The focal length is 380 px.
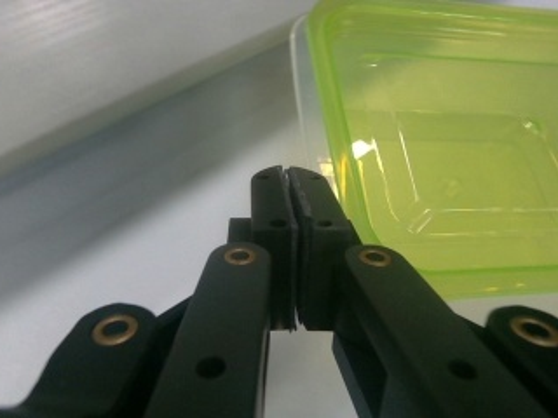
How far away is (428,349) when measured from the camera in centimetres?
5.6

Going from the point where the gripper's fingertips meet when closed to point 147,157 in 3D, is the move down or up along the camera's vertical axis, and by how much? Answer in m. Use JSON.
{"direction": "up", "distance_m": 0.023}

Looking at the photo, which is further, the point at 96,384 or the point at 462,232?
the point at 462,232

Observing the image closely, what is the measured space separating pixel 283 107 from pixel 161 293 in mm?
97

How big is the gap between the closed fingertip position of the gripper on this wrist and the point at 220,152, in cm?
5.9

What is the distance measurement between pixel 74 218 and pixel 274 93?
0.330 ft

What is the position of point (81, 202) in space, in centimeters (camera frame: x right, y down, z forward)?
(-7.3, -0.2, 13.5)

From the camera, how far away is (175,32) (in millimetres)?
158

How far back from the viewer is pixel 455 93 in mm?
193

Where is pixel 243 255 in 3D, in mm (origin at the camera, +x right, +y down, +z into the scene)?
(-8, 10, 82)

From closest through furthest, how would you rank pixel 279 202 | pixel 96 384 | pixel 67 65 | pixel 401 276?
pixel 96 384
pixel 401 276
pixel 279 202
pixel 67 65

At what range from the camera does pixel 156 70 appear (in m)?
0.148

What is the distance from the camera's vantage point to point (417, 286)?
71mm

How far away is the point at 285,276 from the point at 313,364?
5.8 centimetres

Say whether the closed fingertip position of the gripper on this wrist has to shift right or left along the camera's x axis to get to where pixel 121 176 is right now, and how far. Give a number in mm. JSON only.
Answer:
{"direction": "left", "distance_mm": 65}

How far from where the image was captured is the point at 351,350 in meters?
0.078

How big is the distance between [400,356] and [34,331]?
11.4 centimetres

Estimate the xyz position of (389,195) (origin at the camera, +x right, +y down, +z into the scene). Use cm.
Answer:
(4.7, -0.6, 16.4)

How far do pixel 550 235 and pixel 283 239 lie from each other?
0.482ft

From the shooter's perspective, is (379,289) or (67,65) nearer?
(379,289)

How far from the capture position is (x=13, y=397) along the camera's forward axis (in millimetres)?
108

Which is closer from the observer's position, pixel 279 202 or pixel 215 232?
pixel 279 202

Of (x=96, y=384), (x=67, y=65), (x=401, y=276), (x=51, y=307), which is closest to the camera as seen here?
(x=96, y=384)

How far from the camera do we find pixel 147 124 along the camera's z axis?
0.154m

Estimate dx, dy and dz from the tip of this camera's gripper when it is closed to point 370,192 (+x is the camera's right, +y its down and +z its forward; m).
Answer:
(0.034, -0.009, 0.050)

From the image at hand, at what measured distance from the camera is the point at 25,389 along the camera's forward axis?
10.9 cm

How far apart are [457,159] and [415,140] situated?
21mm
